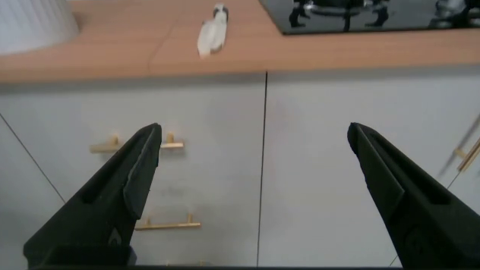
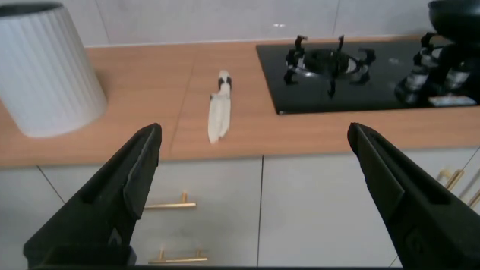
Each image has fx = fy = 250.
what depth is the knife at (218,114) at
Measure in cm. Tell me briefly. The depth of the knife at (218,114) is 45.9 cm.
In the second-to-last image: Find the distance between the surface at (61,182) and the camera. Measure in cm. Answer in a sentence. The camera's distance to the surface at (61,182) comes out to 46.2 cm.
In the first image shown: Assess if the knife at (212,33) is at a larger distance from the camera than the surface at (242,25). no
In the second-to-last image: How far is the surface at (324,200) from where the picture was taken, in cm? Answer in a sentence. Looking through the camera, the surface at (324,200) is about 54.2 cm away.
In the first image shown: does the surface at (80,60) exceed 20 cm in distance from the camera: yes
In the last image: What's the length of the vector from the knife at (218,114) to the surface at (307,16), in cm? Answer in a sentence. Measured in 3D, the distance from the knife at (218,114) to the surface at (307,16) is 58.6 cm.
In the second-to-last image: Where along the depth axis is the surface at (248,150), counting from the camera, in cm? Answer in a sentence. The z-distance from the camera to the surface at (248,150) is 43.2 cm.
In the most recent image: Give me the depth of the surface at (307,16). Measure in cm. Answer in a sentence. The photo places the surface at (307,16) at a depth of 83.2 cm.
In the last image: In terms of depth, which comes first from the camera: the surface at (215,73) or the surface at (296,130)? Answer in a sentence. Of the surface at (215,73) and the surface at (296,130), nearest the camera position is the surface at (296,130).
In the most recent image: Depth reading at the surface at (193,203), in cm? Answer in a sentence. Relative to the camera, the surface at (193,203) sits at a depth of 47.4 cm.
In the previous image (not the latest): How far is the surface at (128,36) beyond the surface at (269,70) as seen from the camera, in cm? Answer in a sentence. The surface at (128,36) is more remote from the camera than the surface at (269,70) by 5.9 cm.
